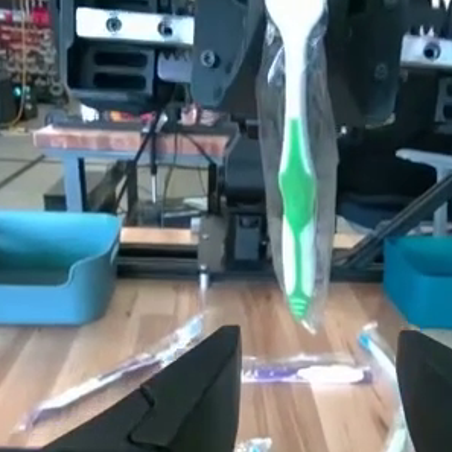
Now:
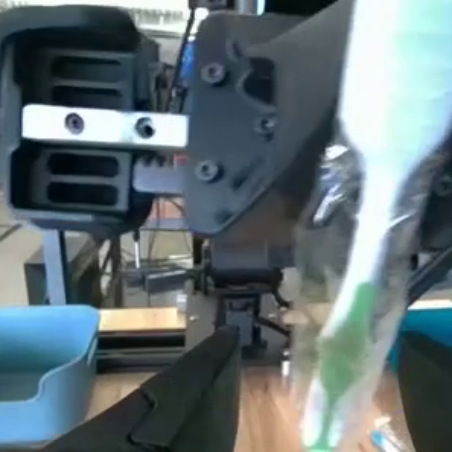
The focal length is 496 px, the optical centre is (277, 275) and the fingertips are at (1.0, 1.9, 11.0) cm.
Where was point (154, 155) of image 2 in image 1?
[171, 52]
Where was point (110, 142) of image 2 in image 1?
[140, 39]
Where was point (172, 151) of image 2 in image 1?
[185, 48]
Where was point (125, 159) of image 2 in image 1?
[151, 53]
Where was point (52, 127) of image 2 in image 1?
[97, 28]
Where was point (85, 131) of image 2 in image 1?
[122, 31]
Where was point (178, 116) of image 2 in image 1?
[189, 18]
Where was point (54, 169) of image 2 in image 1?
[98, 62]
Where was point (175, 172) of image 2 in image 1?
[187, 63]
